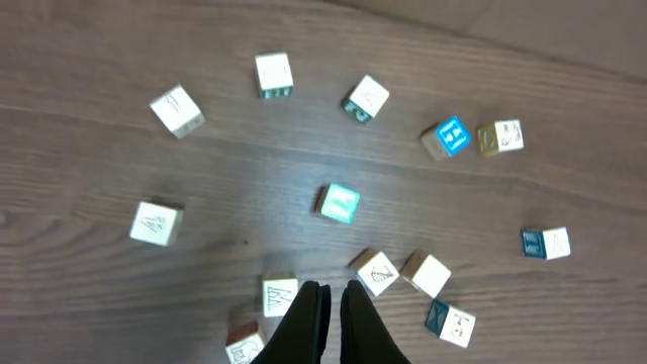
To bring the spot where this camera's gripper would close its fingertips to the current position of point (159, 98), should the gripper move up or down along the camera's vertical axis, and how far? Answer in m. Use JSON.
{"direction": "up", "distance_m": 0.105}

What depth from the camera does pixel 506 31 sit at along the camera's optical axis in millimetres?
368

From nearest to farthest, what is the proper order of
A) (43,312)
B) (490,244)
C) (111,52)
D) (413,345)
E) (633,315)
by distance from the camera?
(43,312)
(111,52)
(413,345)
(490,244)
(633,315)

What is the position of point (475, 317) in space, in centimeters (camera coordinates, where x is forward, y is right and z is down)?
(35.2, 16.2, 14.6)

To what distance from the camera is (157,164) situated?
299 millimetres

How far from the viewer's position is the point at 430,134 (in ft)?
1.113

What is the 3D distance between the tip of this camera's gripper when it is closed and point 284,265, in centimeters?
22.7

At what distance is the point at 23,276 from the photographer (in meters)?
0.271

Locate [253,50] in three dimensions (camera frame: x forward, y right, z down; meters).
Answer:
(0.328, -0.072, -0.133)

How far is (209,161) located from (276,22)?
0.158m

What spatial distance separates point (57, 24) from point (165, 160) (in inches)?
6.07

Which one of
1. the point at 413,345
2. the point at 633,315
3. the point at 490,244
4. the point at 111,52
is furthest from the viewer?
the point at 633,315

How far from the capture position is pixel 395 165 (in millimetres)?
349

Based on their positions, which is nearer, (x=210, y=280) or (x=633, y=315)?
(x=210, y=280)

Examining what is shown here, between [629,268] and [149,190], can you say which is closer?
[149,190]

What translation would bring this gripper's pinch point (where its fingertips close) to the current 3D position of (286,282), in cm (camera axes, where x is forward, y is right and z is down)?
(18.9, -3.2, 5.3)

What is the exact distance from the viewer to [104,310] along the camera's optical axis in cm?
28.0

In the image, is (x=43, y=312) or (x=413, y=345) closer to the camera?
(x=43, y=312)

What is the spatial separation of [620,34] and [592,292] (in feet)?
0.969

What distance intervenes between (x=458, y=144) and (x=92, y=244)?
0.354m

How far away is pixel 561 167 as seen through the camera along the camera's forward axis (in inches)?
15.46

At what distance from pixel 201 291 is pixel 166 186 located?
0.331ft

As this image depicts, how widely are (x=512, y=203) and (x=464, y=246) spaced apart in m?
0.079

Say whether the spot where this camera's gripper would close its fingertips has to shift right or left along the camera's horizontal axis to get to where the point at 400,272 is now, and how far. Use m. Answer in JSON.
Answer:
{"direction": "right", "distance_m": 0.078}

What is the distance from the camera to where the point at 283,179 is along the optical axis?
1.055 feet

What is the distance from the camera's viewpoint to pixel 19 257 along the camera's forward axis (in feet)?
0.892

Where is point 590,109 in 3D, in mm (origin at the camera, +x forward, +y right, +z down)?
(410, 335, -92)
